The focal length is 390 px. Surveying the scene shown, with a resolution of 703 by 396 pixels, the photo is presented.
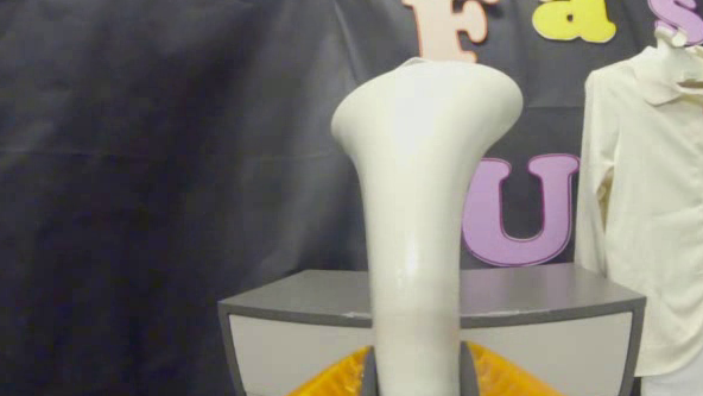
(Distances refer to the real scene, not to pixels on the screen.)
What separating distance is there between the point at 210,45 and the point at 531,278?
689 millimetres

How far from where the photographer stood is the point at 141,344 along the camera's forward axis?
1.604ft

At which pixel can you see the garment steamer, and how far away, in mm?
[420,261], 139 mm

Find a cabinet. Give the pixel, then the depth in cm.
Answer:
[558, 325], 34.9 cm

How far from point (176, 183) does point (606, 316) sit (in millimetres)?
622

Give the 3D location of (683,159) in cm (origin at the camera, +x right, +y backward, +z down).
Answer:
(50.8, -43.9, -6.2)

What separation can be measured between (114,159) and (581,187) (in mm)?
705

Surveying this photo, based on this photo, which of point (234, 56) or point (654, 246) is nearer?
point (654, 246)

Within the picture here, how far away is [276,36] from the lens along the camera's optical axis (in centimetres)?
77.9

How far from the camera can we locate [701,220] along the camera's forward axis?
1.354ft

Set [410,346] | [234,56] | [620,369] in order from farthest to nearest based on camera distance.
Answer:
[234,56] → [620,369] → [410,346]

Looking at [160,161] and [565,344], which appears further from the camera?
[160,161]

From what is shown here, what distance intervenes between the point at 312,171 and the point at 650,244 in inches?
24.82

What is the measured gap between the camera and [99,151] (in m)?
0.449

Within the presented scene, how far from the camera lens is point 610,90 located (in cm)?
50.6

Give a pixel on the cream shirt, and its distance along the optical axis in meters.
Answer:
(690, 200), 0.425 meters

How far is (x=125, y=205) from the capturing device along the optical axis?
1.612 ft

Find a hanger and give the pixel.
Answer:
(671,35)

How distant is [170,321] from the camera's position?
53.8 centimetres

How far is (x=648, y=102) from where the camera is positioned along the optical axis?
0.470 metres

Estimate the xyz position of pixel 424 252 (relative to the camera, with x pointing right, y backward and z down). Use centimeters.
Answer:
(2.6, -14.0, 2.3)

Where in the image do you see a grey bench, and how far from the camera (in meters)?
[511, 308], 0.375 meters
